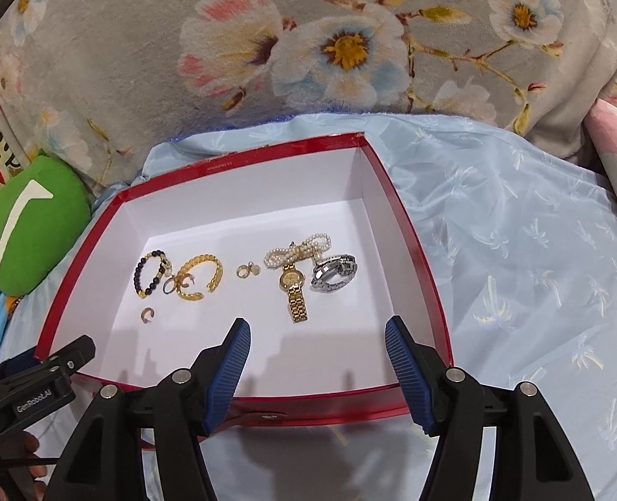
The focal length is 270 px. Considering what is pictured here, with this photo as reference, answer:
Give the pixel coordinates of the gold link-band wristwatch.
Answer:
[294,287]

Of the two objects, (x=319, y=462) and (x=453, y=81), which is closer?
(x=319, y=462)

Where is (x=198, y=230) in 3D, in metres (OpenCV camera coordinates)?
(-0.144, -0.026, 0.329)

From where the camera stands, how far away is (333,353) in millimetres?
202

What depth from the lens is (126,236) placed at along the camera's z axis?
0.985 feet

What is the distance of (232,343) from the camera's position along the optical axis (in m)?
0.09

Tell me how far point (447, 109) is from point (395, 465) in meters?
0.50

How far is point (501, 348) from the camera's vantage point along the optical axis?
0.17m

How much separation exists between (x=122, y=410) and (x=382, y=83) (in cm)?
47.0

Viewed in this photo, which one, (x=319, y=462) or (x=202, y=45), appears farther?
(x=202, y=45)

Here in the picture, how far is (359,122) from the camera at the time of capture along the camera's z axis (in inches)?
14.10

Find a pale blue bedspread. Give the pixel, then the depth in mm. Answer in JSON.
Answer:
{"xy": [531, 248], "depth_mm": 229}

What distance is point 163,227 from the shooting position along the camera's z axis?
33.4 cm

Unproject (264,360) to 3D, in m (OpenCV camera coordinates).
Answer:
(-0.037, 0.091, 0.206)

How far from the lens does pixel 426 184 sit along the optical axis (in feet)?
0.99

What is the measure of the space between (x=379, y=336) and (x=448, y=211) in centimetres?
16.3

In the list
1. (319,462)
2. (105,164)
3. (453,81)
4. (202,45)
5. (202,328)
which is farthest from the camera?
(105,164)

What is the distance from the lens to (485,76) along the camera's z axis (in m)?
0.30

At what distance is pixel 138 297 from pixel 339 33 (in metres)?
0.44
